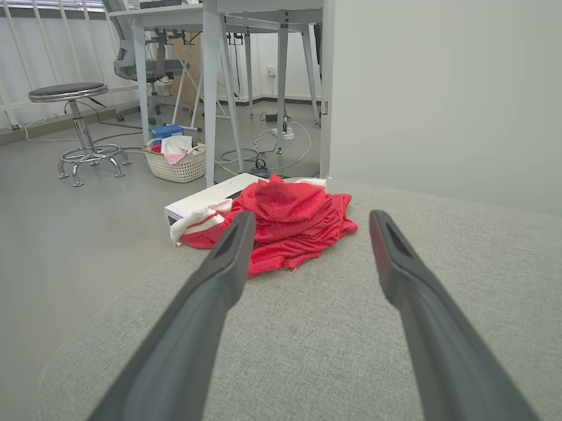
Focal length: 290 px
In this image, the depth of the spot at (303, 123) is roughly 245.1 cm.
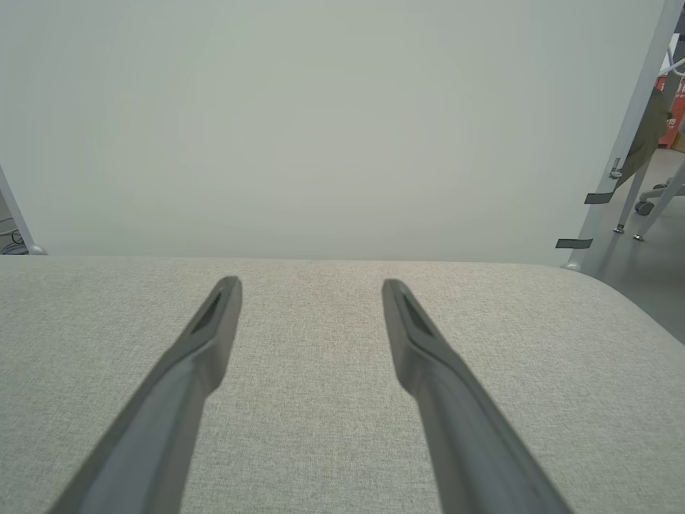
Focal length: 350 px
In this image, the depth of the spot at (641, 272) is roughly 129.4 cm.
